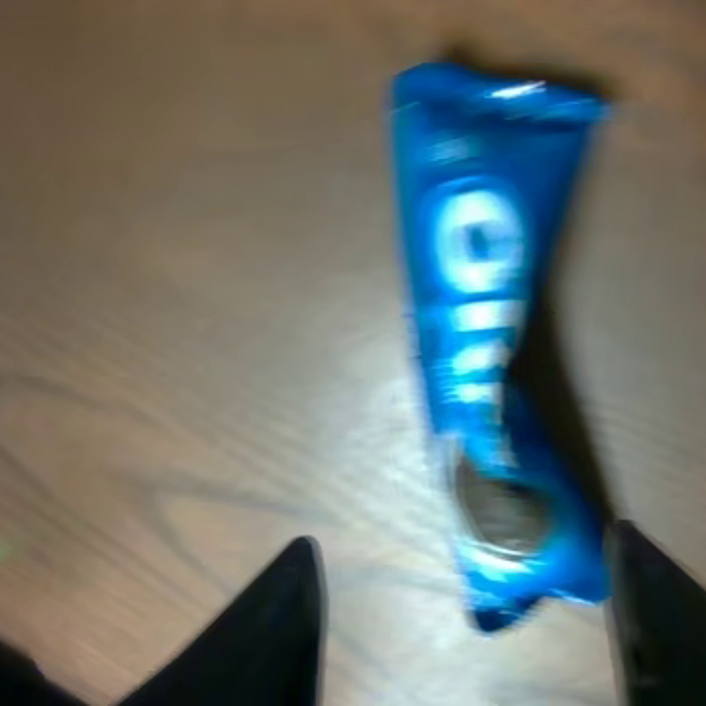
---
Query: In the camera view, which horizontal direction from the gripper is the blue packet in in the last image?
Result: right
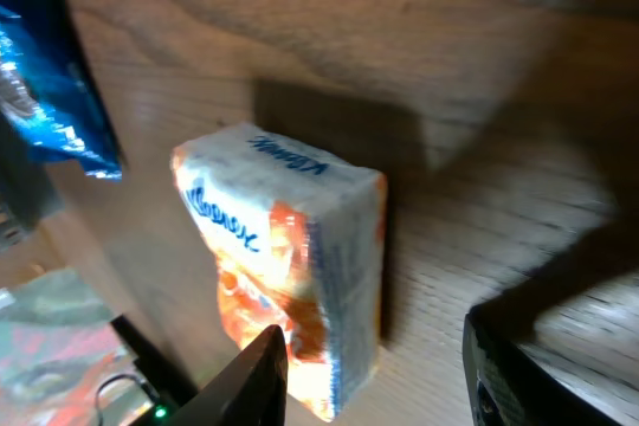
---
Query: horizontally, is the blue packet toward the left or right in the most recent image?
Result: left
